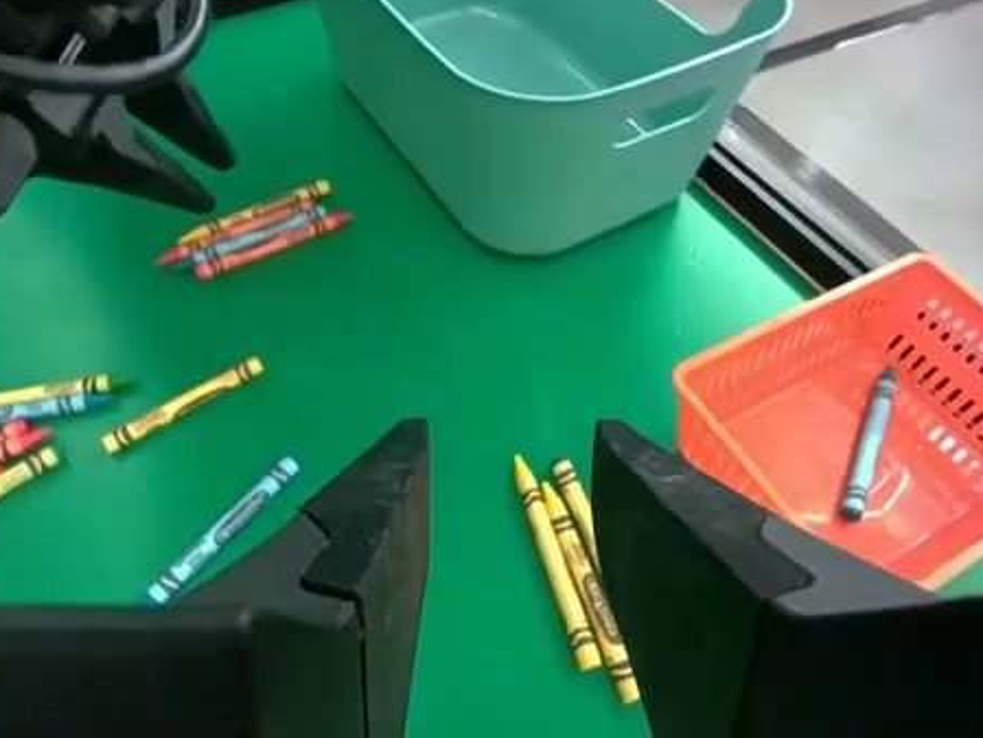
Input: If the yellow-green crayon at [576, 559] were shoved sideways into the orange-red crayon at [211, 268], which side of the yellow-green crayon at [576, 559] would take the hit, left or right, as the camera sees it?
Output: left
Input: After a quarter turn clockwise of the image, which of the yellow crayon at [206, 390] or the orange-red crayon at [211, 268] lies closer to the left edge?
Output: the yellow crayon
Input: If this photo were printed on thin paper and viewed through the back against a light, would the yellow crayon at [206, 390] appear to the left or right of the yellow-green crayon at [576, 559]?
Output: right
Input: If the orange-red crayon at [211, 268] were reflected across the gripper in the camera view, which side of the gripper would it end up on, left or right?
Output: right
